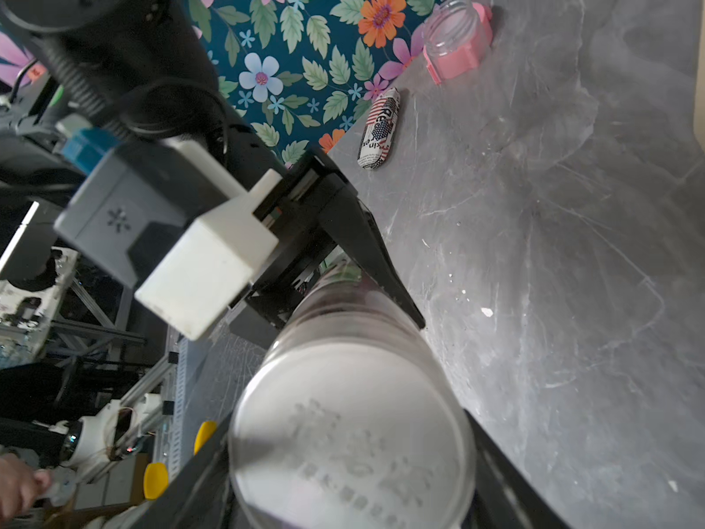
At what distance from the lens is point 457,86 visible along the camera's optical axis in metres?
0.50

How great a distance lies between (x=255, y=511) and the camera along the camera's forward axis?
0.07 meters

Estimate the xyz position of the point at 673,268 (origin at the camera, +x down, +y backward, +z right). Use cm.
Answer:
(0.3, -27.2, 28.1)

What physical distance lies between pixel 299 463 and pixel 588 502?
1.010ft

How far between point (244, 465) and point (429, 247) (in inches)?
15.33

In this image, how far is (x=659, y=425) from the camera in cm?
24.8

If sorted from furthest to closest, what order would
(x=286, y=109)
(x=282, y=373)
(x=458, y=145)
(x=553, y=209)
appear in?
1. (x=286, y=109)
2. (x=458, y=145)
3. (x=553, y=209)
4. (x=282, y=373)

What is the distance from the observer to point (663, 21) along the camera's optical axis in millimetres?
344

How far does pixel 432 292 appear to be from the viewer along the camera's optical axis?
0.41m

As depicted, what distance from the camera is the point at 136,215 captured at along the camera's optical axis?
0.260ft

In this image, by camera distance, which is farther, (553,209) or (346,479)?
(553,209)

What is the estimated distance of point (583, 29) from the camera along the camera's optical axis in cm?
40.0

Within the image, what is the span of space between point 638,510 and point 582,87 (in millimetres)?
408

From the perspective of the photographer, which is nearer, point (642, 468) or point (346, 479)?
point (346, 479)

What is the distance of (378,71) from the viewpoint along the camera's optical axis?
65.6cm

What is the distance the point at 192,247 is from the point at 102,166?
3.2cm

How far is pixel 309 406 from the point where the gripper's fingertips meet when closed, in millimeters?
30

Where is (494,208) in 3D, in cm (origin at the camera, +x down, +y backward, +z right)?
(-6.8, -39.2, 18.3)

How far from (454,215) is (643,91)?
0.23m

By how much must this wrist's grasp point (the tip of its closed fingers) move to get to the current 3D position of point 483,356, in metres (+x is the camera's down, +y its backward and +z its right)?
(0.047, -0.245, 0.149)

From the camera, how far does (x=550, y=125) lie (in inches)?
15.09

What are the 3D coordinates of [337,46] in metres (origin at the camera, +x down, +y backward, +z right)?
(-0.420, -0.601, -0.031)

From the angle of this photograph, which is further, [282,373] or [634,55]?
[634,55]

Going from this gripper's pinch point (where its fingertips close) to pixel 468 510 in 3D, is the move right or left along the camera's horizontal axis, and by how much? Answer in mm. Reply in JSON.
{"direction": "right", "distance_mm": 34}

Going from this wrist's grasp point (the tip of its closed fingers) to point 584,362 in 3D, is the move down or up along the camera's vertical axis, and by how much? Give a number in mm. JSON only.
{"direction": "down", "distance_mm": 36}

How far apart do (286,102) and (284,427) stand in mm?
699

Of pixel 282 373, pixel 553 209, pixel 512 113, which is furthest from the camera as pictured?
pixel 512 113
